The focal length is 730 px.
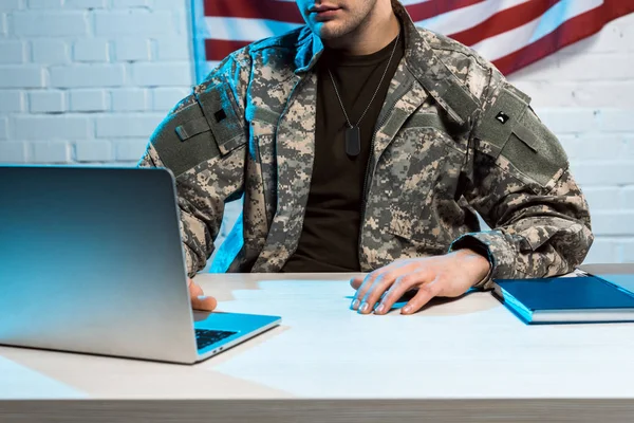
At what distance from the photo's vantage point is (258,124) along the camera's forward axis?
135cm

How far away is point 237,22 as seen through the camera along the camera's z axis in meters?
2.11

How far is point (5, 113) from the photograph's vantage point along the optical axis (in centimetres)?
227

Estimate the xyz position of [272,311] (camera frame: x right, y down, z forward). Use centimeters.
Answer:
(-5, 12, 88)

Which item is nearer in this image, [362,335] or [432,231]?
[362,335]

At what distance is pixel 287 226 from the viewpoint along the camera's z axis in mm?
1354

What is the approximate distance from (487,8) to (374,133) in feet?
3.13

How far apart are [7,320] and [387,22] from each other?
1.01 meters

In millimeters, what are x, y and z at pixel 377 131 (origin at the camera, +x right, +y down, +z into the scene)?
(109, -144, 1323)

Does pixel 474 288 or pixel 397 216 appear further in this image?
pixel 397 216

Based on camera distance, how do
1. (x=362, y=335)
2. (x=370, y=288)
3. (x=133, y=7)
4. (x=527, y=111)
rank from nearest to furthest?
(x=362, y=335)
(x=370, y=288)
(x=527, y=111)
(x=133, y=7)

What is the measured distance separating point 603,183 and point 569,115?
0.22 m

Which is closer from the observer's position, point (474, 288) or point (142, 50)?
point (474, 288)

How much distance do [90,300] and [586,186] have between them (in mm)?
1808

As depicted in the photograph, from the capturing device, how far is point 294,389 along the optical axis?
22.7 inches

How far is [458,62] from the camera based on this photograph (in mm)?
1381

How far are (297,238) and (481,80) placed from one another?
0.45 metres

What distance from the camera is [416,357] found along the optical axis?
667mm

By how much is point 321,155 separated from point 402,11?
0.35 metres

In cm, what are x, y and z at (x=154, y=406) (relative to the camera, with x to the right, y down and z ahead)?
(-12, 15, 56)

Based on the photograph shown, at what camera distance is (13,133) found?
2275 mm

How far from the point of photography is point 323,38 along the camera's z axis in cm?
138

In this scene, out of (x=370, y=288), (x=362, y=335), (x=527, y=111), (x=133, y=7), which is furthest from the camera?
(x=133, y=7)
